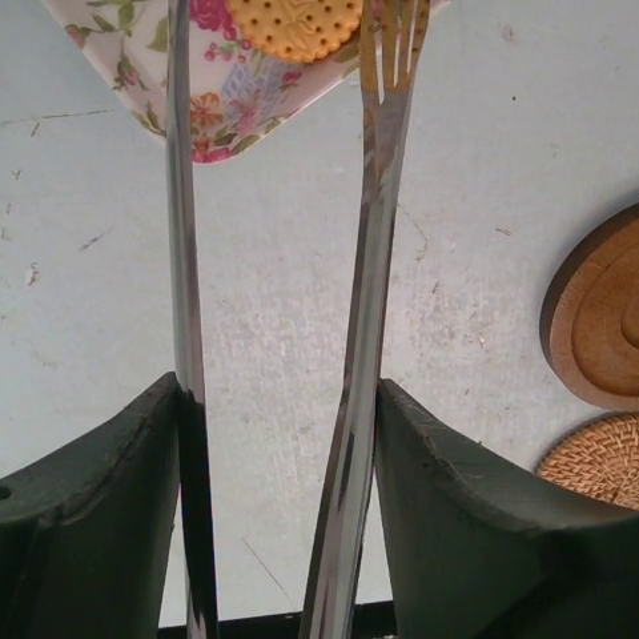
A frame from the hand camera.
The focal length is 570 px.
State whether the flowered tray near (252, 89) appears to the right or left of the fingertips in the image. left
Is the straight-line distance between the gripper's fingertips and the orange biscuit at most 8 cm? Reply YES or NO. NO
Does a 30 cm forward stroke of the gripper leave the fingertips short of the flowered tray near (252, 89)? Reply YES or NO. NO
